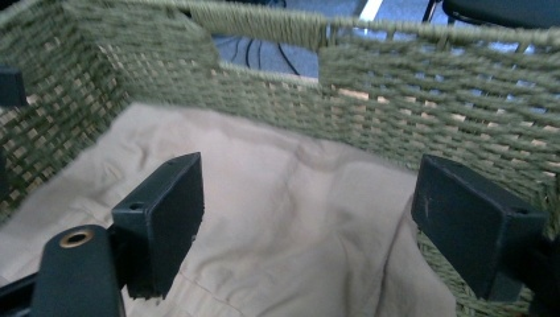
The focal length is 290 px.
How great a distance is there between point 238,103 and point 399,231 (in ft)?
0.535

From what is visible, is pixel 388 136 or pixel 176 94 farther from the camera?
pixel 176 94

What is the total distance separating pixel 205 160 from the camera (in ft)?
0.721

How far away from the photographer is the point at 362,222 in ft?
0.502

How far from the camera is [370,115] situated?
0.190m

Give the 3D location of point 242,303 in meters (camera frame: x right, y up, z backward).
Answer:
(-0.018, -0.072, -0.142)

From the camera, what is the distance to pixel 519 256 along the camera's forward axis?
0.213ft

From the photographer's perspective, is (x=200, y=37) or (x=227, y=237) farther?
(x=200, y=37)

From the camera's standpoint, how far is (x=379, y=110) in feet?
0.603

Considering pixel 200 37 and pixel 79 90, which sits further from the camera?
pixel 79 90

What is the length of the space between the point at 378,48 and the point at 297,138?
0.316 feet

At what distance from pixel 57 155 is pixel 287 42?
0.241m

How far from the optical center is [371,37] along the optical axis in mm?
144

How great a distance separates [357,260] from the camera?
0.465ft

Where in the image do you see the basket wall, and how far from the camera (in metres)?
(448,112), 0.162 metres

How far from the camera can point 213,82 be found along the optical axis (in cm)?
23.6

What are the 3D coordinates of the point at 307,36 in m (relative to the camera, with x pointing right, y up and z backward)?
(0.015, 0.067, -0.157)

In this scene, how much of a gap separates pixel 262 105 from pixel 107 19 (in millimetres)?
139
